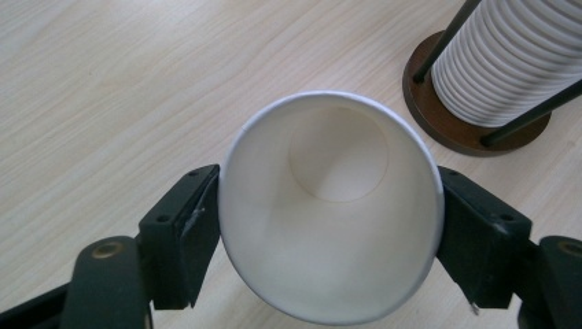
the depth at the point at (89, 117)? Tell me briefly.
Around 211mm.
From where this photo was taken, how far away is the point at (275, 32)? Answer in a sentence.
Its depth is about 240mm.
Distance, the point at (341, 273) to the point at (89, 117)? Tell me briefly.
About 209mm.
